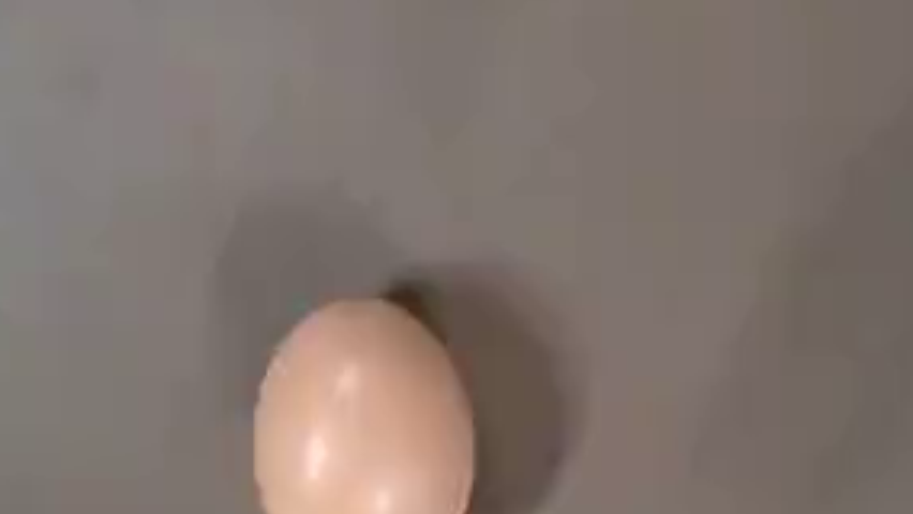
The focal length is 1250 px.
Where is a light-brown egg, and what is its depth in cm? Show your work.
Pixel: (364, 428)
Edges: (255, 448), (474, 448)
Apparent size = 474 - 255 = 219 px
Physical size ≈ 4.0 cm
Distance from the camera = focal length × physical size / apparent size = 1250 × 4.0 / 219 = 22.8 cm
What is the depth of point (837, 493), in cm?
25.4
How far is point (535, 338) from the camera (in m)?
0.255
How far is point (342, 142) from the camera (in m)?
0.252
